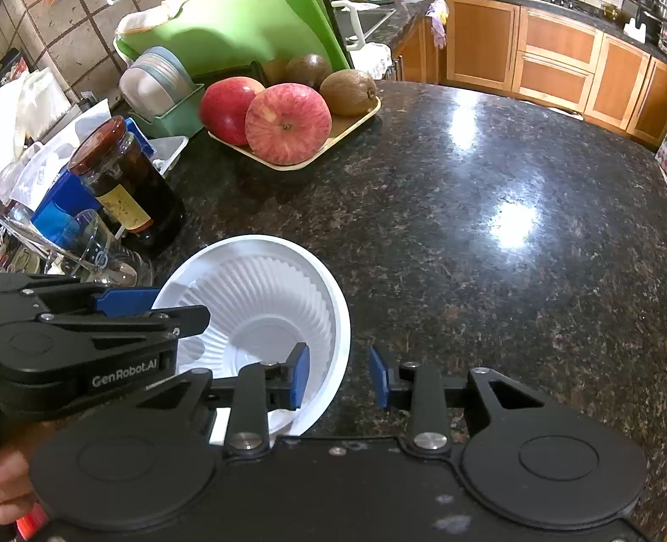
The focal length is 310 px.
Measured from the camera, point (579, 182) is 0.225 meters away.
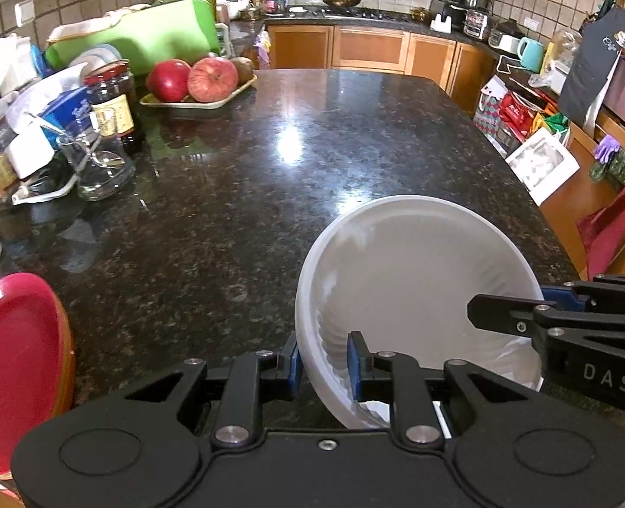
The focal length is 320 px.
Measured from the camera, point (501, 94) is 1.811 meters away.
